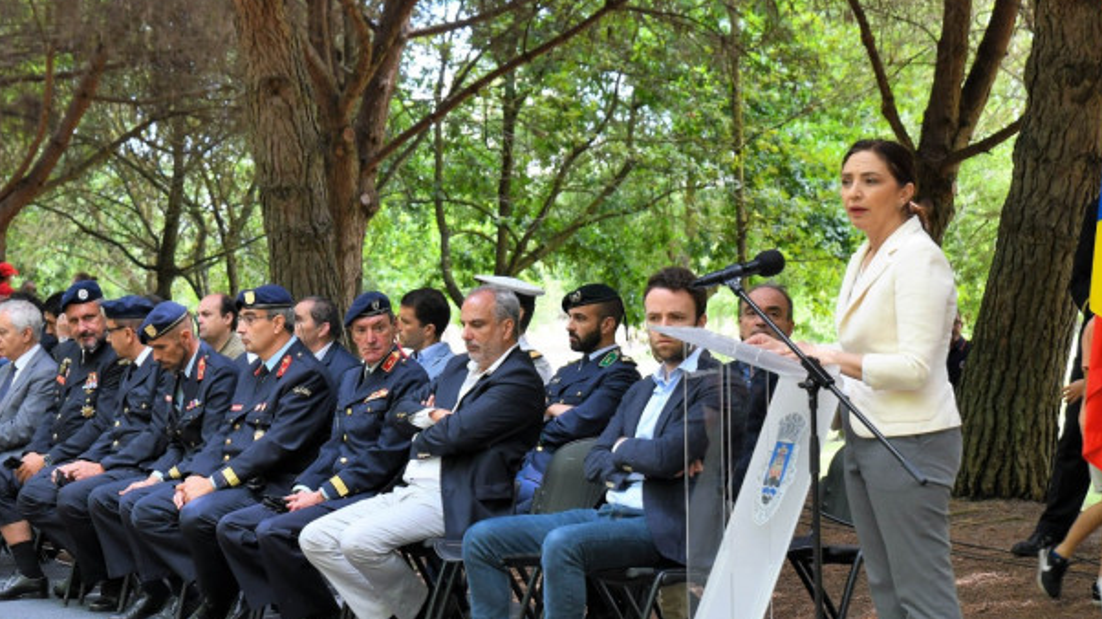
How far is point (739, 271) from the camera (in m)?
4.273
